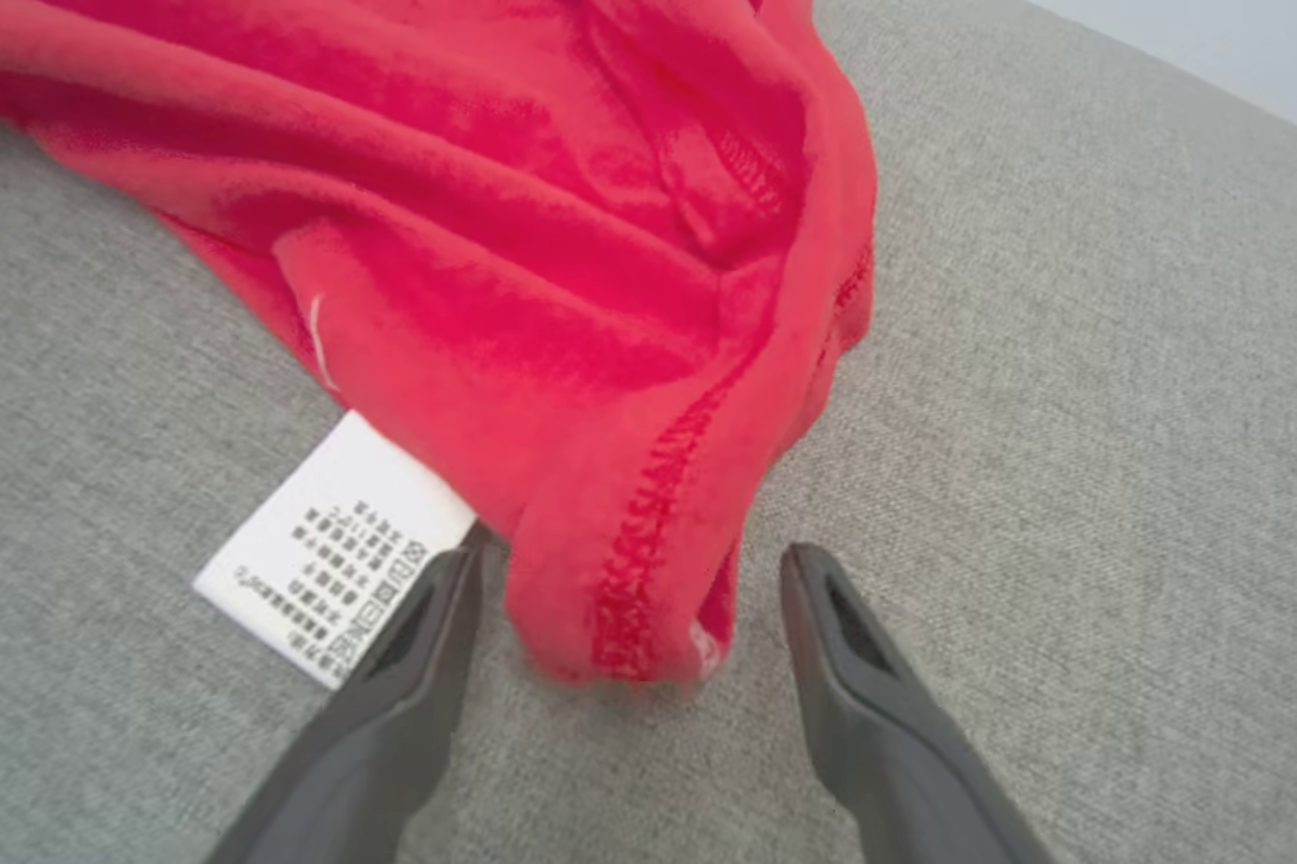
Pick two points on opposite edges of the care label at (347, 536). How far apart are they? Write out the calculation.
Physical size ≈ 3.5 cm
Edges: (260, 640), (413, 459)
Size in pixels = √((413 − 260)² + (640 − 459)²) = 237 px
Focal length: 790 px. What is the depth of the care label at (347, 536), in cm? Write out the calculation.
Depth = focal length × physical size ÷ size in pixels = 790 × 3.5 ÷ 237 = 11.7 cm
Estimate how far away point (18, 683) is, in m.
0.104
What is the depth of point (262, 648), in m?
0.110
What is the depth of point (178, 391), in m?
0.128
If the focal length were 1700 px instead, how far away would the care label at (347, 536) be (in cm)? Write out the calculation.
Depth = focal length × physical size ÷ size in pixels = 1700 × 3.5 ÷ 237 = 25.1 cm
